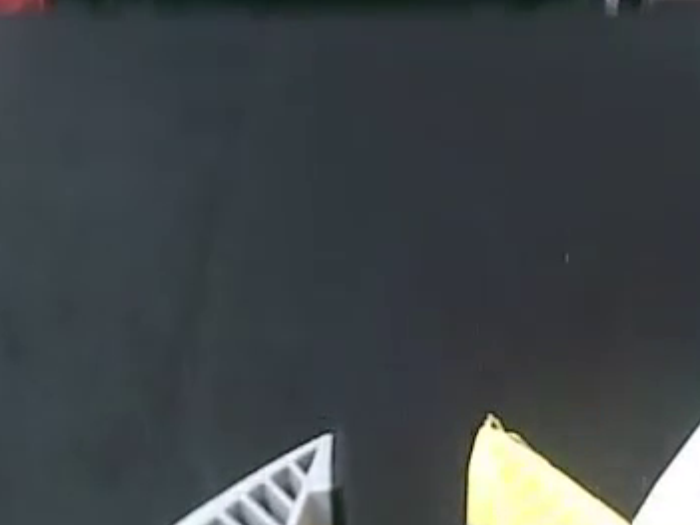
Between the point at (x=661, y=194) and the point at (x=76, y=436), the one that comes first in depth is the point at (x=76, y=436).
The point at (x=517, y=60) is more remote from the camera than the point at (x=591, y=312) by 10.4 cm.
From the lens, the point at (x=174, y=320) is about 29.8 cm away.
